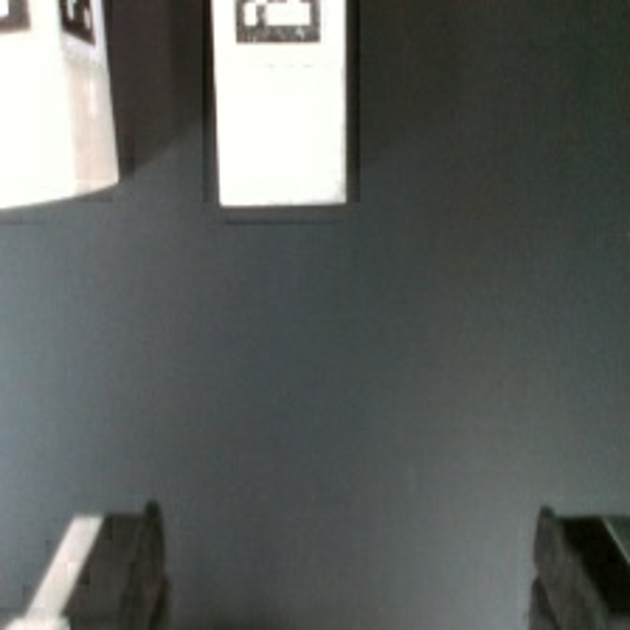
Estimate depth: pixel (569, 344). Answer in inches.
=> 6 inches
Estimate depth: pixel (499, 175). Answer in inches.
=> 6 inches
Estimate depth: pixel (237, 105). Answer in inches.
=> 4 inches
